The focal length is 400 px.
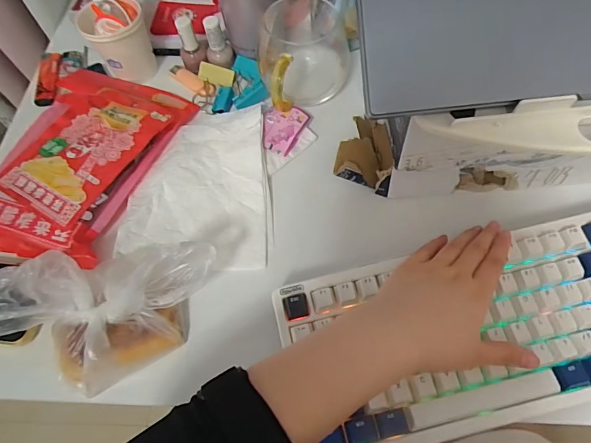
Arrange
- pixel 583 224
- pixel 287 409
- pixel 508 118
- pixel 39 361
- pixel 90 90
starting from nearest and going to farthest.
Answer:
pixel 287 409 → pixel 508 118 → pixel 583 224 → pixel 39 361 → pixel 90 90

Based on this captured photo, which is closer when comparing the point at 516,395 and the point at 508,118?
the point at 508,118

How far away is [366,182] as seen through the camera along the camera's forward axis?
399 mm

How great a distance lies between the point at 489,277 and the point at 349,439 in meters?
0.16

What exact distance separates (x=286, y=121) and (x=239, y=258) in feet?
0.53

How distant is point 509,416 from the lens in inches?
11.82

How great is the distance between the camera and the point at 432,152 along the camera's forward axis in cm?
33.6

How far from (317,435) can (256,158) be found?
281 millimetres

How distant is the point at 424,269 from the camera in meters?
0.29

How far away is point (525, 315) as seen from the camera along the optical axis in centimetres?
31.5

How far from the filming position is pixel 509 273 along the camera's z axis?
0.32 metres

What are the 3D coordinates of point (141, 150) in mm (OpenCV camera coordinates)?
(-160, -74, 421)

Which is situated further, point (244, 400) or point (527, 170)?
point (527, 170)

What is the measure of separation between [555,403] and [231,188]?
1.110 ft

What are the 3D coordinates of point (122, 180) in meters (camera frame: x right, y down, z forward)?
(-0.177, -0.042, 0.414)

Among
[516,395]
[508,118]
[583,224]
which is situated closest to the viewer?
[508,118]

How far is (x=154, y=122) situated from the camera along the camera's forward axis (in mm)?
429

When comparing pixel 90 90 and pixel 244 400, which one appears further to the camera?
pixel 90 90

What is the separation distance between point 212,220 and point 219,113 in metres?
0.14

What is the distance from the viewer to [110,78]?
1.646 ft

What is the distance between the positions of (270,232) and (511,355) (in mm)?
231

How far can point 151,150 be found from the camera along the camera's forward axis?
428 mm

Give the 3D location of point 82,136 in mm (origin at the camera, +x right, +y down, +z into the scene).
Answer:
(-226, -91, 432)
